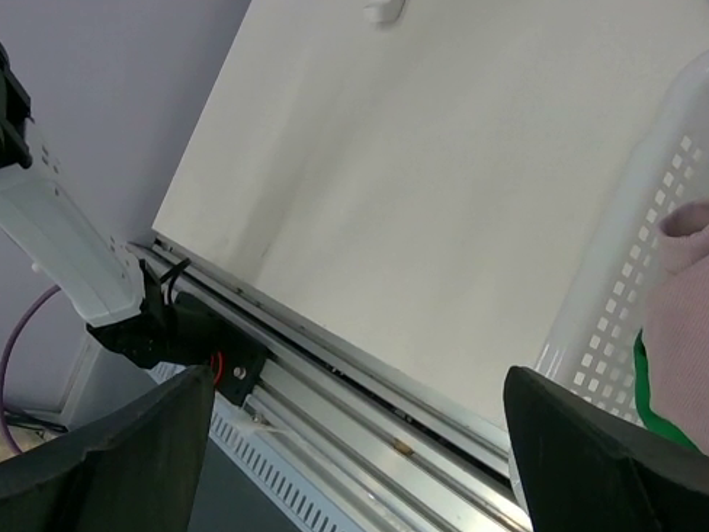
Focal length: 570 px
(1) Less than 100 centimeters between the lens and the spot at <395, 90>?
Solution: Yes
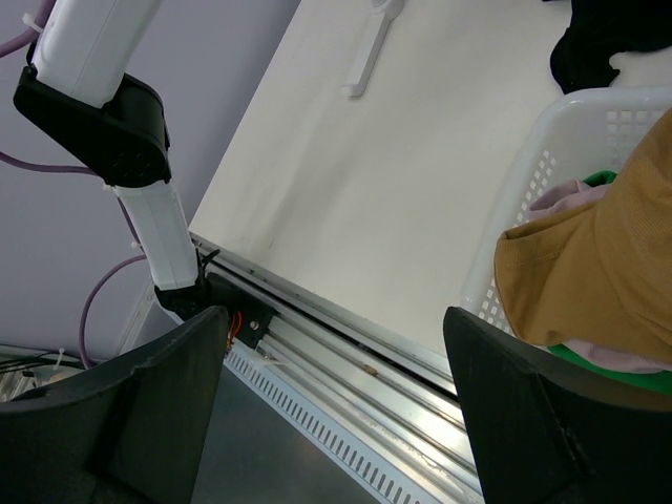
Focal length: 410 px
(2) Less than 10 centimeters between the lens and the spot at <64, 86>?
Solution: No
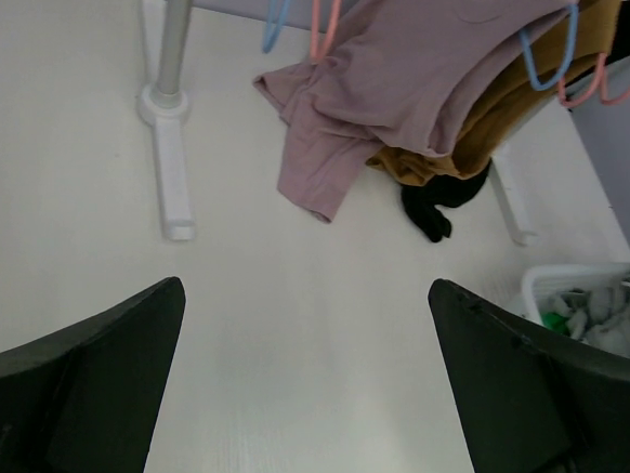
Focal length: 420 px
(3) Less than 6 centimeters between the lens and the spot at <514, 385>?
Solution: No
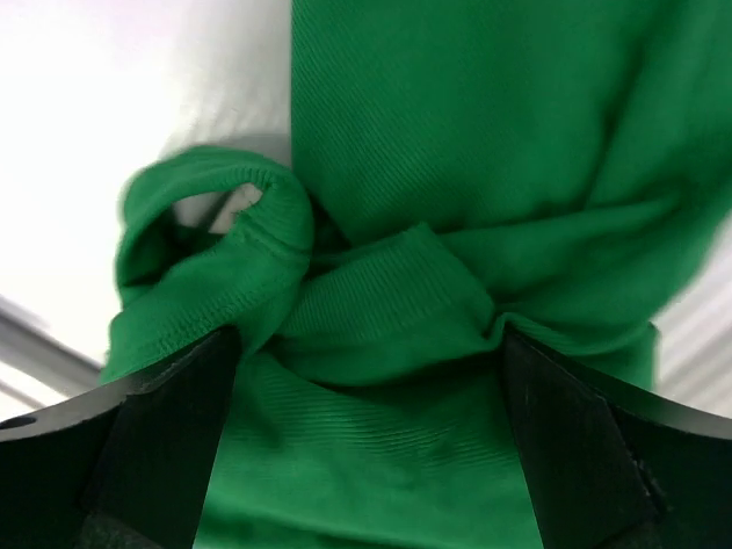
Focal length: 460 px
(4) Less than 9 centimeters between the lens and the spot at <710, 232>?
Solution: No
